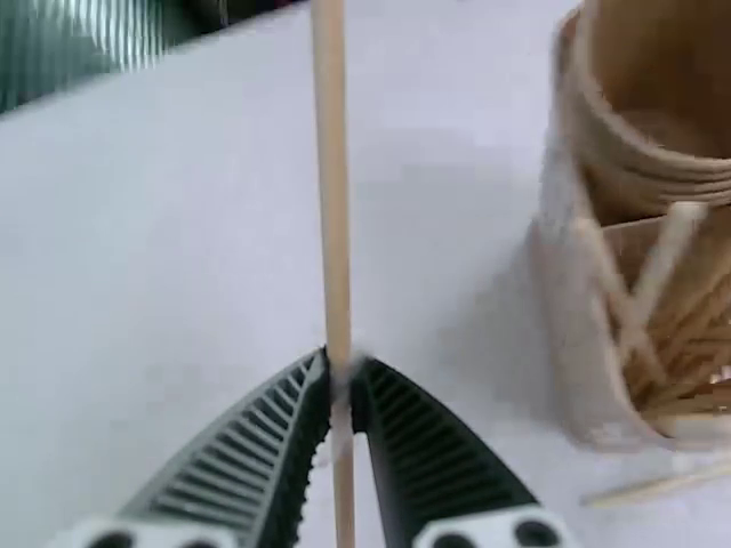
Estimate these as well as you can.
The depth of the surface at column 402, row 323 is 0.316 metres.
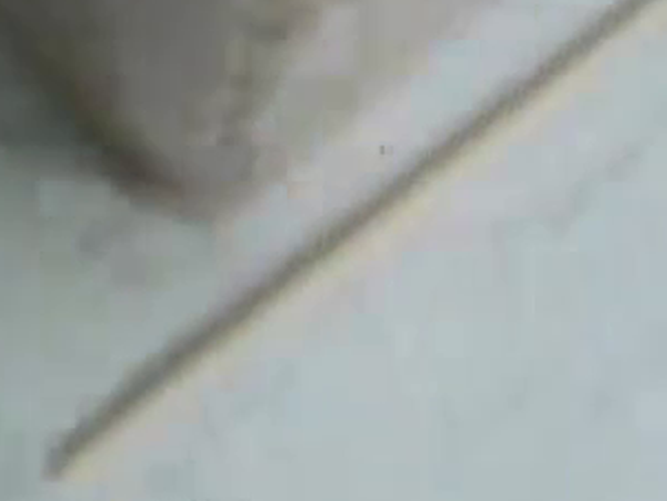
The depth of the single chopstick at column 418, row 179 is 0.192 metres.
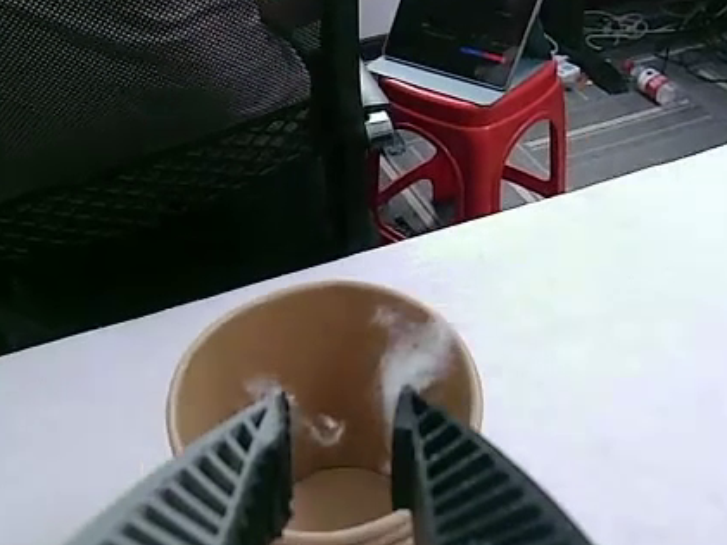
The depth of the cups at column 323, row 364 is 0.237 metres.
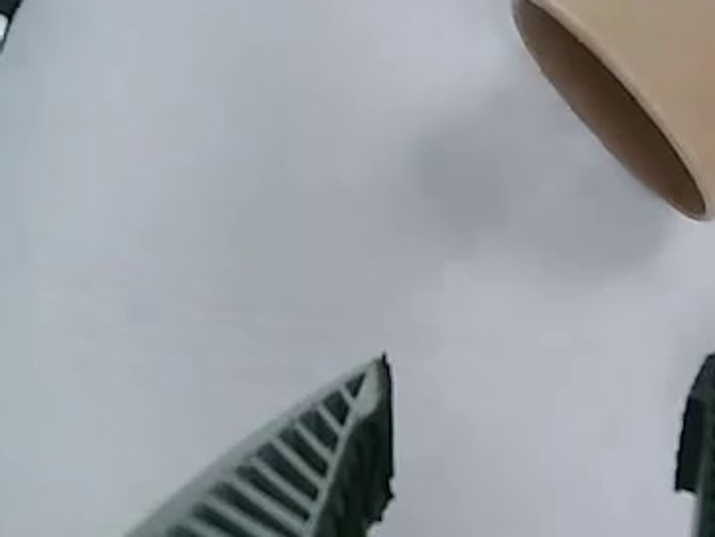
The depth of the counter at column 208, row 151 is 0.277 metres.
